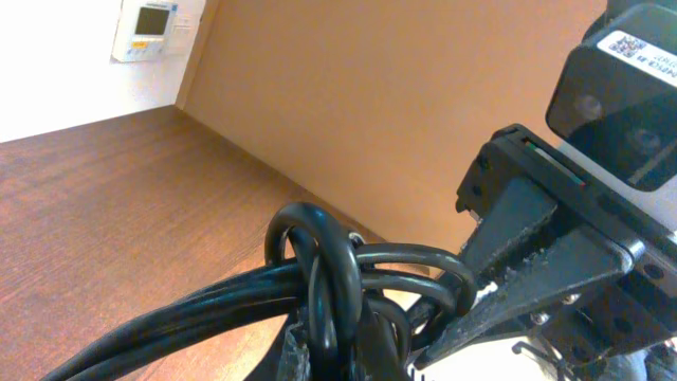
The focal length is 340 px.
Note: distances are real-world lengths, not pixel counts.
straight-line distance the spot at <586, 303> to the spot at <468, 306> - 0.074 m.
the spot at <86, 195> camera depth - 0.537 m.
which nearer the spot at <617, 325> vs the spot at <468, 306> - The spot at <468, 306>.
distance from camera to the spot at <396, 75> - 0.749 m.
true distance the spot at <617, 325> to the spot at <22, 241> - 0.598 m.
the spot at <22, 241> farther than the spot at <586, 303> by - 0.279 m.
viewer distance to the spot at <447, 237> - 0.849 m.
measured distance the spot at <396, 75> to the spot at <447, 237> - 0.407 m.
